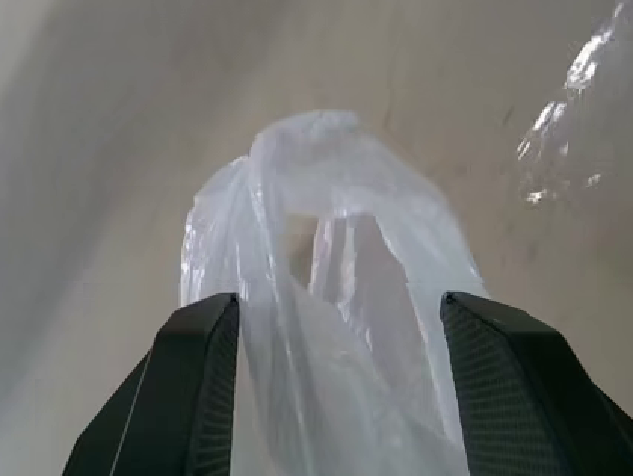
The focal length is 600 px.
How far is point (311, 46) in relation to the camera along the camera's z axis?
143mm

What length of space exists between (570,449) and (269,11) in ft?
0.398

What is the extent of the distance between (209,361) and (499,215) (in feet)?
0.242

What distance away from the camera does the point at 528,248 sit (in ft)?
0.400

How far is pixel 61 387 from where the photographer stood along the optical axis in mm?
164

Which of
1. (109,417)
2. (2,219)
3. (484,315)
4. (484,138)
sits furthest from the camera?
(2,219)

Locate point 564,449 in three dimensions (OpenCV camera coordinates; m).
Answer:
(0.026, 0.023, 0.064)

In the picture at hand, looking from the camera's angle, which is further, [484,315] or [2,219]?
[2,219]

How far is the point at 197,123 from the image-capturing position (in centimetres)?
15.2

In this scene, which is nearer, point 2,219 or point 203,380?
point 203,380

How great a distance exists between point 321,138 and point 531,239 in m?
0.051

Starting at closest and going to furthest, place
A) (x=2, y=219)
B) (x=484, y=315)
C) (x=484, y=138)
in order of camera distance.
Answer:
(x=484, y=315) → (x=484, y=138) → (x=2, y=219)

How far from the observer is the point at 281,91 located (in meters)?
0.144

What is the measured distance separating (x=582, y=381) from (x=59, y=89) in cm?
16.1

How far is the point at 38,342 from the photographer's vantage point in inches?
6.68

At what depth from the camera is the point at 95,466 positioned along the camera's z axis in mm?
62

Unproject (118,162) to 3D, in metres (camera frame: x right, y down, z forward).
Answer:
(-0.055, -0.021, 0.162)

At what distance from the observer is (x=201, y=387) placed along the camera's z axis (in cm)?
7.0

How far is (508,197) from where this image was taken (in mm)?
125

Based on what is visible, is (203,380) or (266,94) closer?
(203,380)

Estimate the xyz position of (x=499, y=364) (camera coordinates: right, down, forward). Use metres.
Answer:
(0.024, 0.017, 0.080)

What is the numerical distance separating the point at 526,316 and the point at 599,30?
65mm

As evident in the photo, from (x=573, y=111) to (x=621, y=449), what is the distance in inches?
3.06
